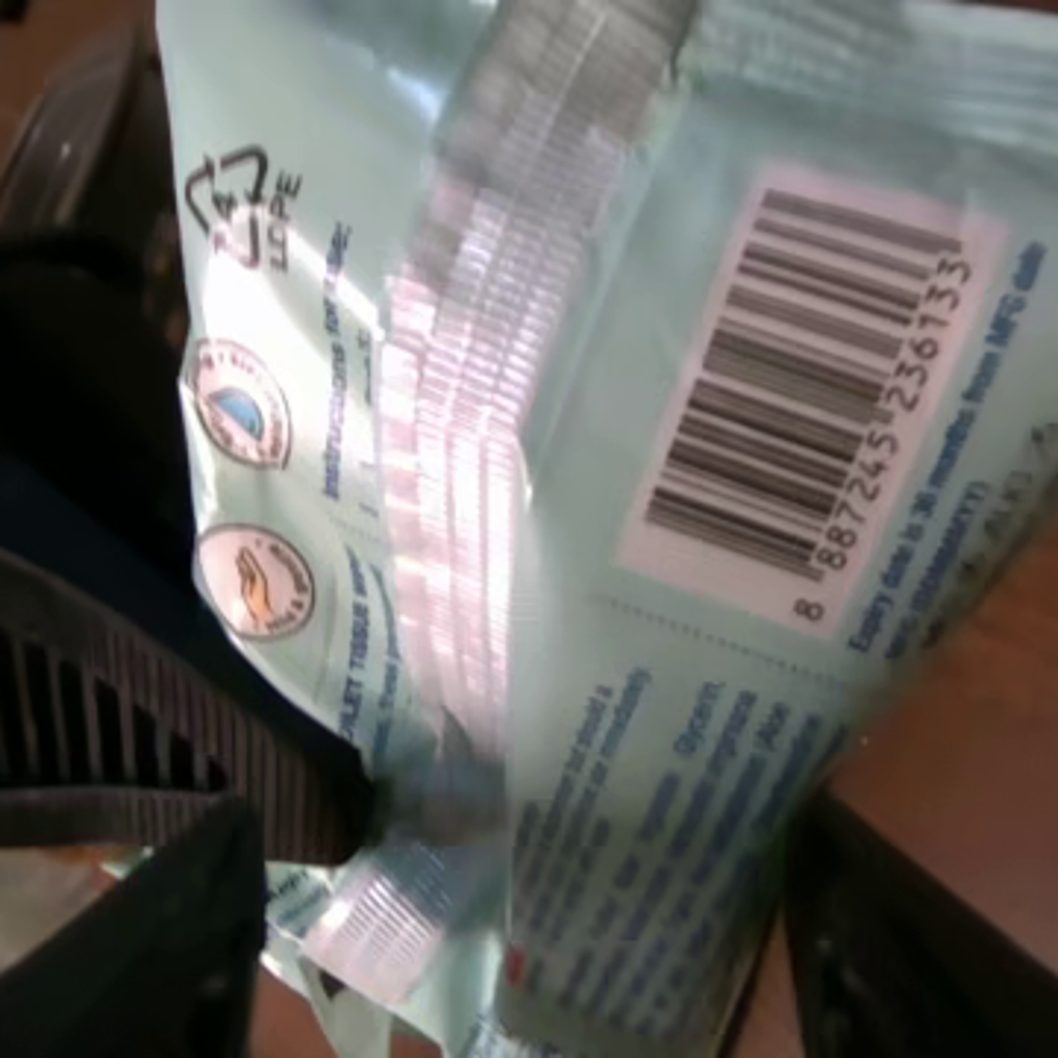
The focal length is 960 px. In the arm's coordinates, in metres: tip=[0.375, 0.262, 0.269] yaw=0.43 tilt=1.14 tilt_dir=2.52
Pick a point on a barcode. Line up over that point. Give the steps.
Barcode: at (839, 324)
Spot straight below the gripper: (503, 874)
Offset right in the picture ≈ 0.050 m
Offset up in the picture ≈ 0.032 m
Picture right, in the arm's axes = (cos(yaw), sin(yaw)) = (cos(0.43), sin(0.43)) = (0.909, 0.417)
Picture up, in the arm's axes = (-sin(yaw), cos(yaw)) = (-0.417, 0.909)
Move = offset right × picture right + offset up × picture up = 0.050 × (0.909, 0.417) + 0.032 × (-0.417, 0.909) = (0.032, 0.050) m
Goal = tip + move = (0.375, 0.262) + (0.032, 0.050) = (0.407, 0.312) m
Length of the move = √(0.032² + 0.050²) = 0.059 m
Lined up before moving (within 0.02 m)? 0.059 ≥ 0.02, so no
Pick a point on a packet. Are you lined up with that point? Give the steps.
Packet: at (706, 295)
Spot straight below the gripper: (503, 874)
Offset right in the picture ≈ 0.044 m
Offset up in the picture ≈ 0.035 m
Picture right, in the arm's axes = (cos(yaw), sin(yaw)) = (cos(0.43), sin(0.43)) = (0.909, 0.417)
Picture up, in the arm's axes = (-sin(yaw), cos(yaw)) = (-0.417, 0.909)
Move = offset right × picture right + offset up × picture up = 0.044 × (0.909, 0.417) + 0.035 × (-0.417, 0.909) = (0.025, 0.050) m
Goal = tip + move = (0.375, 0.262) + (0.025, 0.050) = (0.400, 0.312) m
Length of the move = √(0.025² + 0.050²) = 0.056 m
Lined up (within 0.02 m)? 0.056 ≥ 0.02, so no
